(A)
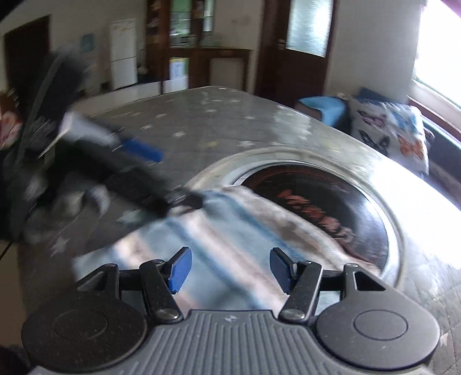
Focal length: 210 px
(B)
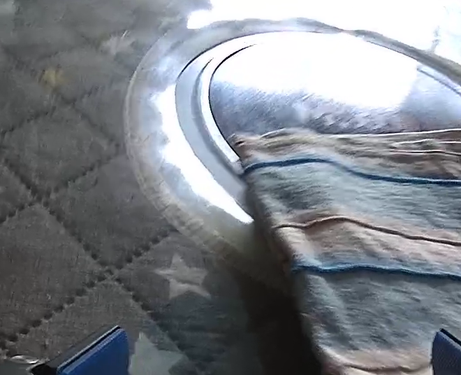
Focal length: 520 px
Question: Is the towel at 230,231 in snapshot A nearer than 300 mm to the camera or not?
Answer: yes

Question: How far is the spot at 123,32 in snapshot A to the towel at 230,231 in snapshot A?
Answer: 4406 mm

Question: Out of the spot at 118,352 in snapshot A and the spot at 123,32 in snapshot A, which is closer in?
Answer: the spot at 118,352 in snapshot A

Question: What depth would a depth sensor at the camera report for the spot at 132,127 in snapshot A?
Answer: 413 mm

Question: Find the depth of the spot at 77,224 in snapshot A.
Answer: 213 mm

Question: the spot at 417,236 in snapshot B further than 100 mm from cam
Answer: yes

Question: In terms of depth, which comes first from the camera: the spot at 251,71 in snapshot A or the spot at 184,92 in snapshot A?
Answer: the spot at 184,92 in snapshot A

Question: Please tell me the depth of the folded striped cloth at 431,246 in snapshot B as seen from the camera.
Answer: 207 mm

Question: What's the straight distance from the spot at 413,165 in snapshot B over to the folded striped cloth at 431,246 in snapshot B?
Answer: 61 mm

